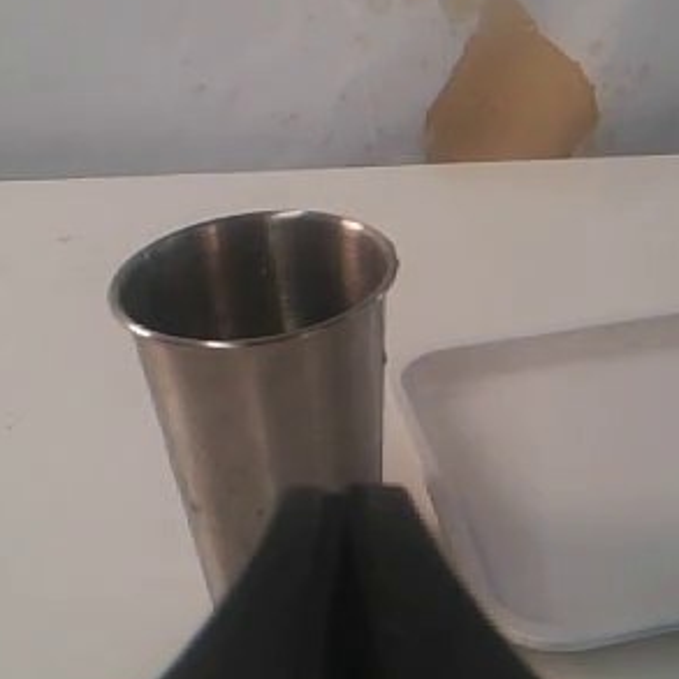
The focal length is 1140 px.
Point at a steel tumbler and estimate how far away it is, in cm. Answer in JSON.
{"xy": [256, 358], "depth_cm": 30.1}
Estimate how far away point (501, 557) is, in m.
0.387
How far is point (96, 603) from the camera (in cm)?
38.0
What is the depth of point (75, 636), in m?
0.368
